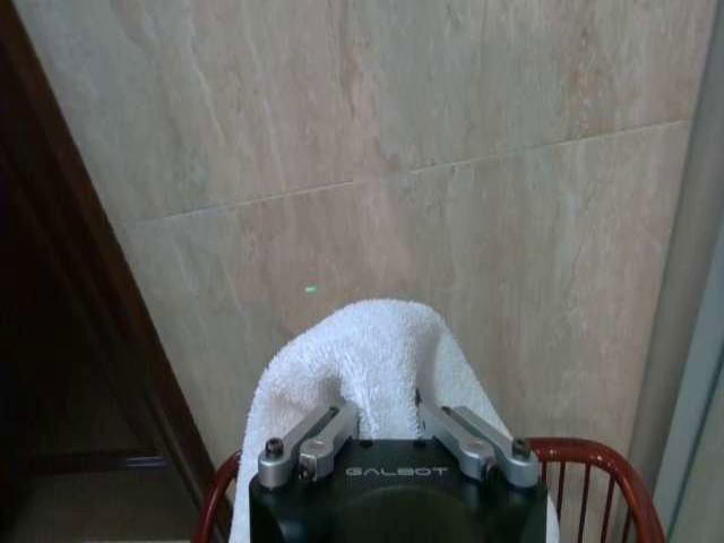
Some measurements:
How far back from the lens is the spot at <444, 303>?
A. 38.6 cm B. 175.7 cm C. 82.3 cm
A. 38.6 cm
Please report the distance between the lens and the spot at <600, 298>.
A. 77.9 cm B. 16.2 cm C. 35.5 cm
C. 35.5 cm
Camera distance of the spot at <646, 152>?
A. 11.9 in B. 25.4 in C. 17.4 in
A. 11.9 in
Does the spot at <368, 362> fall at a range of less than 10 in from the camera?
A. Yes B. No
A. Yes
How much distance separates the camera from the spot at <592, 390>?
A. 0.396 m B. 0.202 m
A. 0.396 m
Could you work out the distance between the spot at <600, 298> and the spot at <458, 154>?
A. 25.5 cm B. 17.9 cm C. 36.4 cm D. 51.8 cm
B. 17.9 cm
